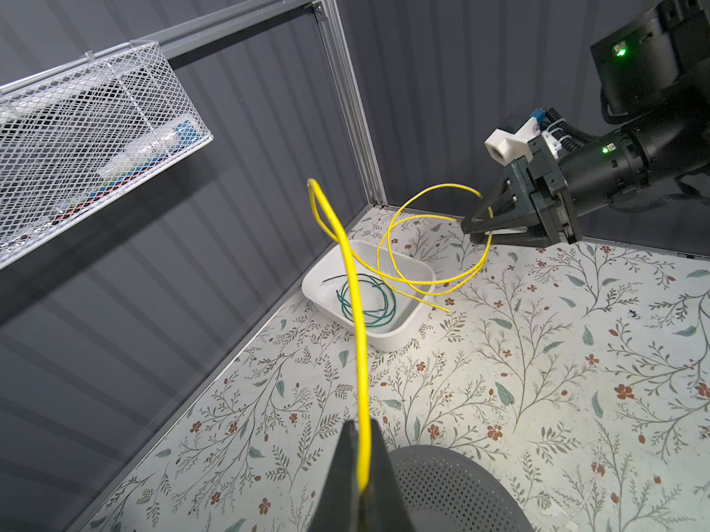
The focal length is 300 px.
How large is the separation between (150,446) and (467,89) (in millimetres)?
818

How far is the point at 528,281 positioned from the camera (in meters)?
0.511

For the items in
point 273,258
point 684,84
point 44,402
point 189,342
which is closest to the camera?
point 684,84

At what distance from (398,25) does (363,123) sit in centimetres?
21.4

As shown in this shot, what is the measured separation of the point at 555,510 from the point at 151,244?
627 millimetres

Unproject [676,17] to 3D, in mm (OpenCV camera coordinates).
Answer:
(219, -158, 200)

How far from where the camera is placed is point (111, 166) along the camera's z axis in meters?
0.354

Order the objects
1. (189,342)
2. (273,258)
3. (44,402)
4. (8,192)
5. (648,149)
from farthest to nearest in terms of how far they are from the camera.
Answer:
(273,258), (189,342), (44,402), (8,192), (648,149)

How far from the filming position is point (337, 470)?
0.072m

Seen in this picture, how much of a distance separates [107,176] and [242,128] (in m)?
0.265

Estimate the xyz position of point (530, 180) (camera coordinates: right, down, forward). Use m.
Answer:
(0.169, -0.077, 0.284)

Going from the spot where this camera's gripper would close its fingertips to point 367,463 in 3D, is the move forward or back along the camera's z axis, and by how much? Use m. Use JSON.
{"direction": "back", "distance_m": 0.020}

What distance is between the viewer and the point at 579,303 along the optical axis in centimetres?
45.7

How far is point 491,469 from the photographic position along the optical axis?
0.352 meters

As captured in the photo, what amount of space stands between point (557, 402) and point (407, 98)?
580 mm

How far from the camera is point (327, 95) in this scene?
682mm

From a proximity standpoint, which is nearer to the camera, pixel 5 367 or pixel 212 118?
pixel 5 367

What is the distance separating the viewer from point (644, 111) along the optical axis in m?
0.235

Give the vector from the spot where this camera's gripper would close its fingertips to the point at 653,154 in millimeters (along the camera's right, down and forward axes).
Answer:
(238, -135, 141)

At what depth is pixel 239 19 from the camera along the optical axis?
1.586ft

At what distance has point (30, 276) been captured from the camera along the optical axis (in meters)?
0.389

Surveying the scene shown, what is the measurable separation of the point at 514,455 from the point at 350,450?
1.229 ft

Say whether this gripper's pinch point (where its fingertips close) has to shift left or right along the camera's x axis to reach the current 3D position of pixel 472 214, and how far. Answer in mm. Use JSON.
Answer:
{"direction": "right", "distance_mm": 131}

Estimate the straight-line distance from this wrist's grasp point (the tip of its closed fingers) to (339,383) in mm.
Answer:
415

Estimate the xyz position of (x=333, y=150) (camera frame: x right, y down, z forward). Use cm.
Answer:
(-5.1, -26.4, 73.1)

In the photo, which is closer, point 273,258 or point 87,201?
point 87,201

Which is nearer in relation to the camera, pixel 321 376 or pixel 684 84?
pixel 684 84
